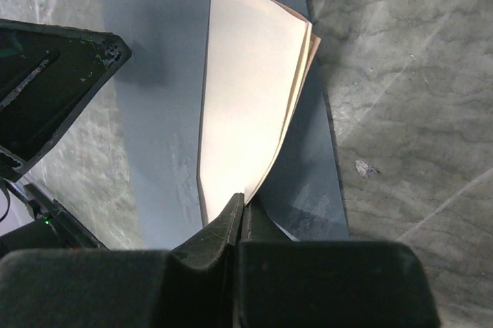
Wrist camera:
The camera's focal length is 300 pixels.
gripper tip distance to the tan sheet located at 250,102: 5 cm
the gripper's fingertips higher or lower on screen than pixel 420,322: higher
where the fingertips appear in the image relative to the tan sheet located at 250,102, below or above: below
